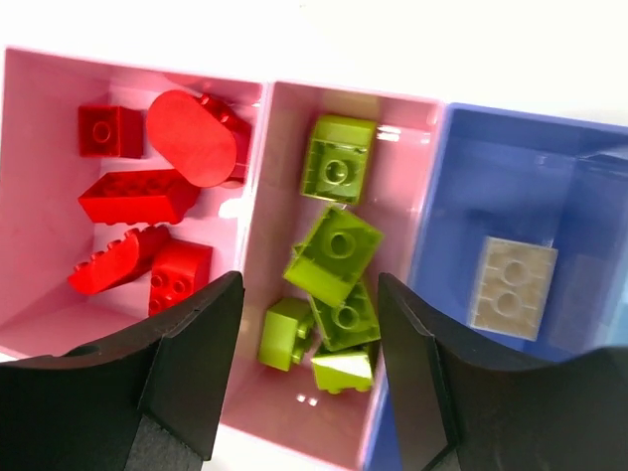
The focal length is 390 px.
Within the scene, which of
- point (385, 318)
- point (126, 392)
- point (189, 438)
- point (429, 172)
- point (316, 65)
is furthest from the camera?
point (316, 65)

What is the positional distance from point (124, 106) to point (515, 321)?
0.25 meters

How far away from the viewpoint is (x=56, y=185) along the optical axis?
24.3 cm

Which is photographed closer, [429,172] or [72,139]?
[429,172]

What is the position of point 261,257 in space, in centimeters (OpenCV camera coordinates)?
(-2.6, 1.1, 19.6)

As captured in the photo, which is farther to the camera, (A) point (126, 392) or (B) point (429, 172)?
(B) point (429, 172)

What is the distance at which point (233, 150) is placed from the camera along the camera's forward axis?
0.687 ft

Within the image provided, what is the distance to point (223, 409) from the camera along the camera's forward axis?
0.19m

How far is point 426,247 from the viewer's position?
221mm

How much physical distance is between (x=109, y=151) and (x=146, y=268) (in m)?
0.08

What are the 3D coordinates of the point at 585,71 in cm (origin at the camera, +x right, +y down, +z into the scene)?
(14.1, -8.5, 19.5)

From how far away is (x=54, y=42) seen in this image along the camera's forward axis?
0.909 ft

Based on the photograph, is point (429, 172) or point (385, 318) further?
point (429, 172)

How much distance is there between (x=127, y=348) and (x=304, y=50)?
206 mm

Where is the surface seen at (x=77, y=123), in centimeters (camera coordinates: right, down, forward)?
(-14.9, -7.0, 24.6)

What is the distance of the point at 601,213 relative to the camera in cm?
15.8

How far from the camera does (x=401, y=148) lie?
21.9cm

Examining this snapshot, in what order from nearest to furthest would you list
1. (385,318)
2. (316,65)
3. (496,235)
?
(385,318), (496,235), (316,65)

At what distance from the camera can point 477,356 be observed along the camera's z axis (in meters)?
0.07

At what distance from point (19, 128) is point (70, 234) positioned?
0.242 ft

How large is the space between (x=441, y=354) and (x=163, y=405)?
5.7 cm

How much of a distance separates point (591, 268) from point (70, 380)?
7.10 inches

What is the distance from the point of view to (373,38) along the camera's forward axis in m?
0.22
